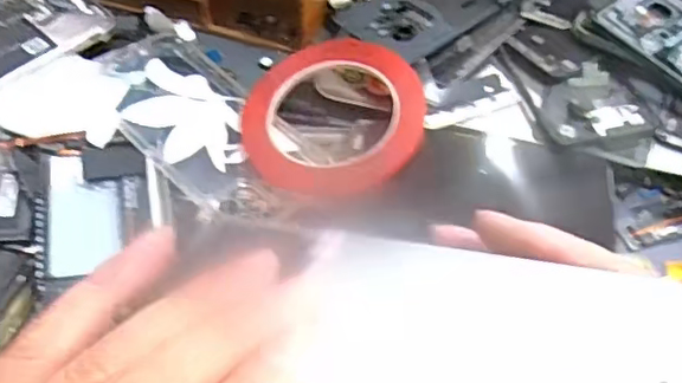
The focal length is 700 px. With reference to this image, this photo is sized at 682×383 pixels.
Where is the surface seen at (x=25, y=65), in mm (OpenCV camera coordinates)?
(-198, -79, 440)

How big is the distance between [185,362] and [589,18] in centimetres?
40.3

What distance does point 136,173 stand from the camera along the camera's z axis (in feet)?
1.33

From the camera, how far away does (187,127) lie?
17.06 inches

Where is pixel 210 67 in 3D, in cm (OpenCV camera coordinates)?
(-8.7, -8.2, 46.7)

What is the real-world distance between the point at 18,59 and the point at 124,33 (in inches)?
3.11

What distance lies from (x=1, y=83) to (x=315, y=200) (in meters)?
0.21

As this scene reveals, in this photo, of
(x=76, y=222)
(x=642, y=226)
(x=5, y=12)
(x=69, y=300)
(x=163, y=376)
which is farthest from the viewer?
(x=5, y=12)

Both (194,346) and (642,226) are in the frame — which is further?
(642,226)

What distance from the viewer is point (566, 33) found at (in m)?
0.48

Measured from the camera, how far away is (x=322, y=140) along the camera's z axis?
45.4 centimetres

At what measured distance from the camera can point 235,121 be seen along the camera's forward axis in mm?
446

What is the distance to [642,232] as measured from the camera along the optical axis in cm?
42.3

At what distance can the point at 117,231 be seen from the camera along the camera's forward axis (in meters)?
0.38

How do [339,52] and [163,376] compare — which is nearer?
[163,376]

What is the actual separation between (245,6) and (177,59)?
84 mm

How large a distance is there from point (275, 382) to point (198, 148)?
0.28 meters

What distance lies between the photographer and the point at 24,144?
0.42 m

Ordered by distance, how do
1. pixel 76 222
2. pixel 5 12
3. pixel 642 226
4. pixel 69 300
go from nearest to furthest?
pixel 69 300, pixel 76 222, pixel 642 226, pixel 5 12

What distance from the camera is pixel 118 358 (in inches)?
6.87

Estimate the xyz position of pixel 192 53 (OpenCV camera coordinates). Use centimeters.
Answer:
(-10.1, -9.3, 47.5)
